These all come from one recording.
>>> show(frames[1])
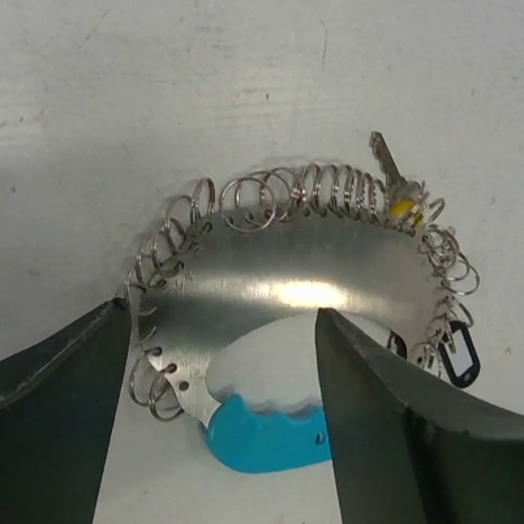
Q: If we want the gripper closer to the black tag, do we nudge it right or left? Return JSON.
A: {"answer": "right"}
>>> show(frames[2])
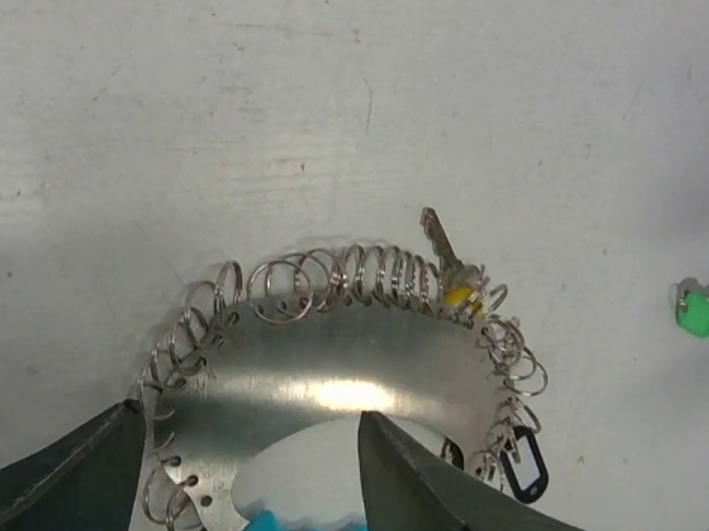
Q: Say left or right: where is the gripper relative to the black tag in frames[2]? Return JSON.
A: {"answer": "left"}
